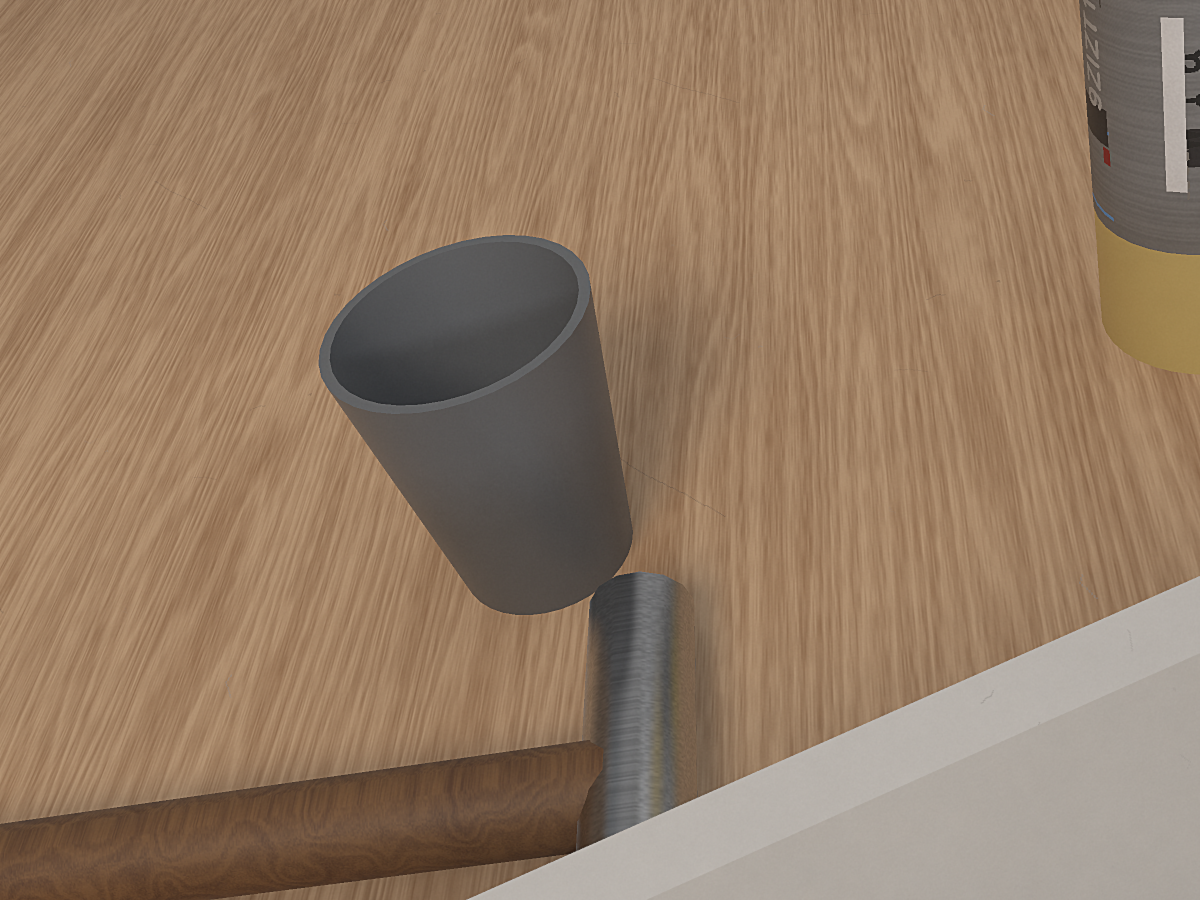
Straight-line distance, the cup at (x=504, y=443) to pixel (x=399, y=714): eight centimetres.
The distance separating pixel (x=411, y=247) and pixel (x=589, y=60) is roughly fourteen centimetres.
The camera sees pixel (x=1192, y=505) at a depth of thirty-eight centimetres.
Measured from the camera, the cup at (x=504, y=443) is thirty-six centimetres away.
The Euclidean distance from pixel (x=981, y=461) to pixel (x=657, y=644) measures eleven centimetres.
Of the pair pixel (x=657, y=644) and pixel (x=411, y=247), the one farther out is pixel (x=411, y=247).
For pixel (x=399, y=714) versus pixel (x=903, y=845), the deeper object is pixel (x=399, y=714).
